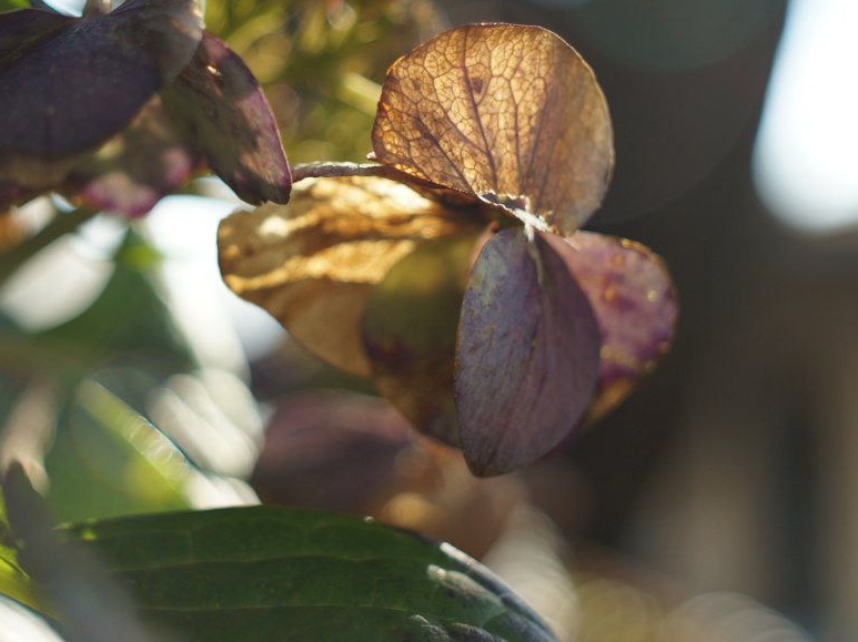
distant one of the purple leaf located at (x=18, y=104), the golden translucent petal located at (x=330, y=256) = golden translucent petal
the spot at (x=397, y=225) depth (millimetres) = 103
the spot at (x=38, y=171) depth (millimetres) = 80
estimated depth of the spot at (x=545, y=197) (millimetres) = 95
